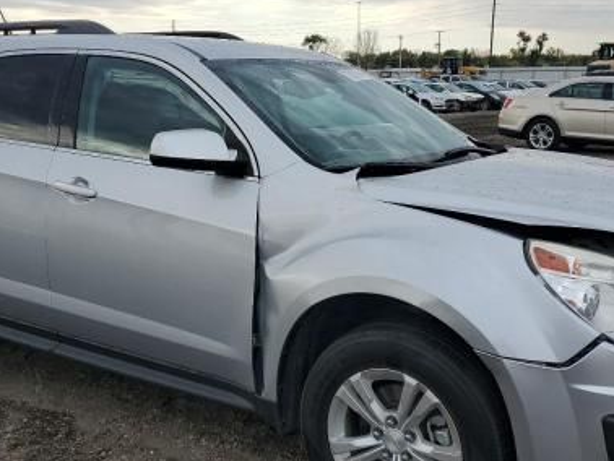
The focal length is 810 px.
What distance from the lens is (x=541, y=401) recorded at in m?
2.36

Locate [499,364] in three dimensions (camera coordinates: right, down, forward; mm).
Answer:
(572, 398, 2399)

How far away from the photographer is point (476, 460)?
2502mm

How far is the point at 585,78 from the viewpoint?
645 inches

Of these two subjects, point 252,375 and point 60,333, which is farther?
point 60,333

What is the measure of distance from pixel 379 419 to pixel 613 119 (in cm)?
1451

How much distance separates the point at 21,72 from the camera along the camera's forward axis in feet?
12.7

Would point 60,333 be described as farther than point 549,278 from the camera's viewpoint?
Yes

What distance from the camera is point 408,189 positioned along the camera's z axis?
279cm

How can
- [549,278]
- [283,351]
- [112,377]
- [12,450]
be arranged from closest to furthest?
[549,278]
[283,351]
[12,450]
[112,377]

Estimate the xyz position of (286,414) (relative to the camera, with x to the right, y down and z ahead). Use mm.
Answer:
(-76, 689, 3023)

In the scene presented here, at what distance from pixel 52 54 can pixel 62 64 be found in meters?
0.11

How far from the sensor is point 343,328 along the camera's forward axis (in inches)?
115

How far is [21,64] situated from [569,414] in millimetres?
2945

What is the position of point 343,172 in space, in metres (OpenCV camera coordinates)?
(0.13, -0.21, 2.95)

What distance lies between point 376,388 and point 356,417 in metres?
0.17

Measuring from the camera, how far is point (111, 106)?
353 cm

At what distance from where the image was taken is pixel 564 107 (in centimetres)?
1632

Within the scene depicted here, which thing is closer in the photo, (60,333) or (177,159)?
(177,159)

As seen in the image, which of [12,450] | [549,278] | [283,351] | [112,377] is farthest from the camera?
[112,377]

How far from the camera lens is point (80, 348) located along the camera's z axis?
141 inches

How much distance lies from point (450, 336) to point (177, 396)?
1.89 metres

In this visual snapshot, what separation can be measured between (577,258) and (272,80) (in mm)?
1585
